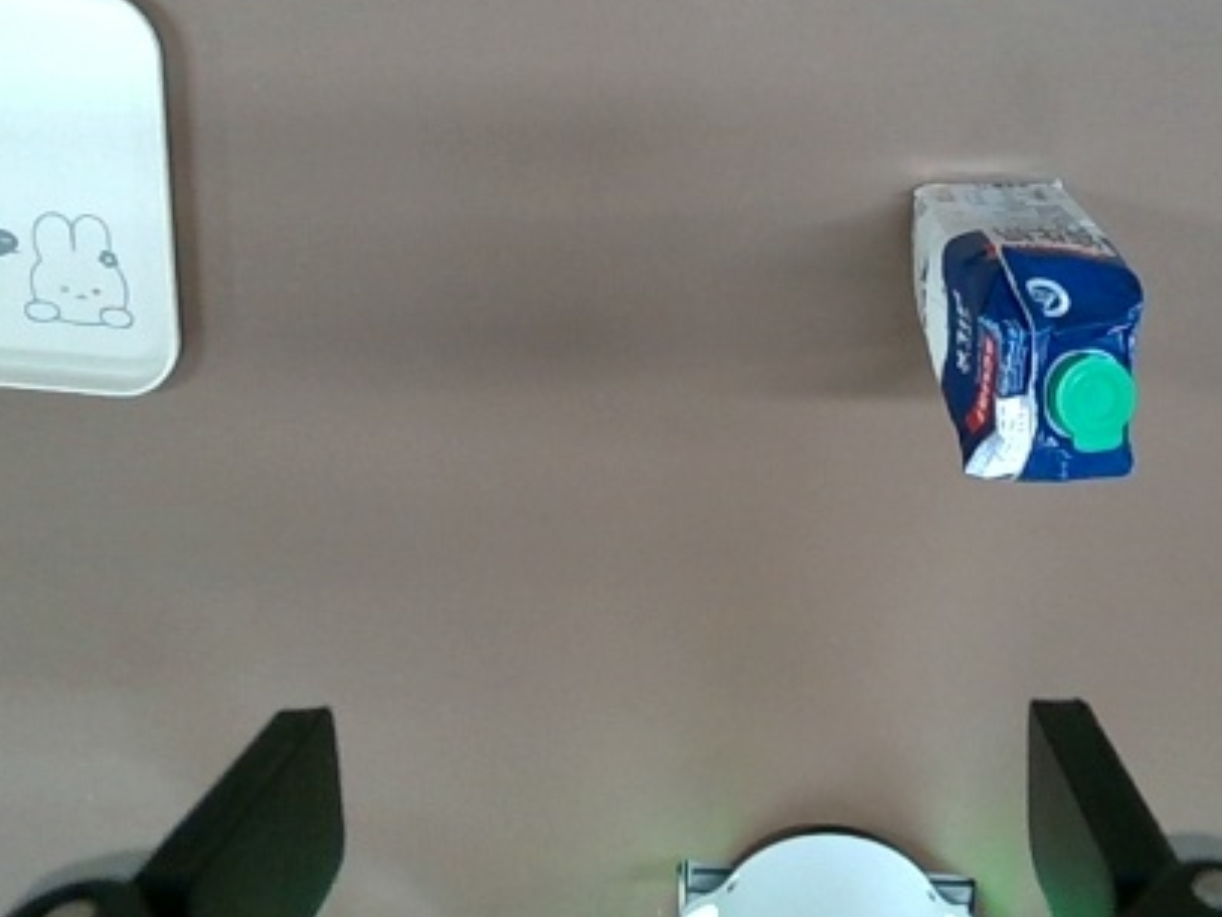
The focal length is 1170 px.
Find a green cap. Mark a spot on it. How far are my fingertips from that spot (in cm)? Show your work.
Where the fingertips would meet: pixel (684, 722), depth ~ 16.4 cm
Green cap: pixel (1087, 390), depth ~ 41.7 cm
Forward = object depth - fingertip depth = 41.7 - 16.4 = 25.3 cm
Right of the fingertips ~ 12.7 cm
Down from the fingertips ~ -2.6 cm
Straight-line distance = sqrt(forward**2 + right**2 + down**2) = sqrt(25.3**2 + 12.7**2 + (-2.6)**2) = 28.4 cm
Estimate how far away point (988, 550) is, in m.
0.667
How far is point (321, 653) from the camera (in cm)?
70.2
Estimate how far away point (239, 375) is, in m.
0.649
